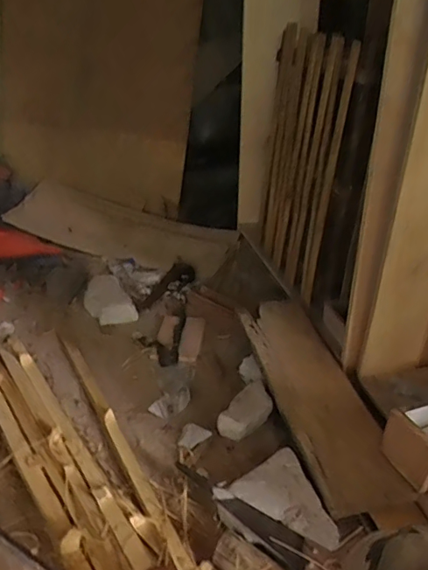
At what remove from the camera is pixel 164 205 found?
2012 millimetres

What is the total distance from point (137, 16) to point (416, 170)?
1351 millimetres

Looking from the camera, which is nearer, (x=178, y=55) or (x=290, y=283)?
(x=290, y=283)

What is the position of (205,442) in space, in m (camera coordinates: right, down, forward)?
(-0.019, 0.344, 1.092)

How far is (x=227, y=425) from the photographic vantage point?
109.6 centimetres

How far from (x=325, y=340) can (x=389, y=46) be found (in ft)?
2.149

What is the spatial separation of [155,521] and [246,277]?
97.6 cm

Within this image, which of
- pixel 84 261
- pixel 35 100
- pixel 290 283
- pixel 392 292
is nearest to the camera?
pixel 392 292

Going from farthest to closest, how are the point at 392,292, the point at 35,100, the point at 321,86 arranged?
the point at 35,100 > the point at 321,86 > the point at 392,292

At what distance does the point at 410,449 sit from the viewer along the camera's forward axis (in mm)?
928

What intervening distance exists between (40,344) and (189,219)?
35.98 inches

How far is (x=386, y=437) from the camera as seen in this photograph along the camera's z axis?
3.269ft

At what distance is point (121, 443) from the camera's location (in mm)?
1080

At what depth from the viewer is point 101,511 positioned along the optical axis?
943 millimetres

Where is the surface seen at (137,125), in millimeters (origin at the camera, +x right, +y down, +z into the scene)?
(-309, -649, 2135)

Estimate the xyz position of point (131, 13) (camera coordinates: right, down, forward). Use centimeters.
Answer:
(-29.3, -97.1, 190.0)

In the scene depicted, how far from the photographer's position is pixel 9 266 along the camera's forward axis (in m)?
1.773

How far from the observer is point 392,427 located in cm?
97.4

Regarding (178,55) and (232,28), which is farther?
(178,55)

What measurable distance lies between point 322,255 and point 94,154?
1125 millimetres

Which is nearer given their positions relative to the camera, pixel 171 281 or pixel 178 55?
pixel 171 281

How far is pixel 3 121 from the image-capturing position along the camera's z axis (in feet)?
6.947

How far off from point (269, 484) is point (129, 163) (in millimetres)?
1430
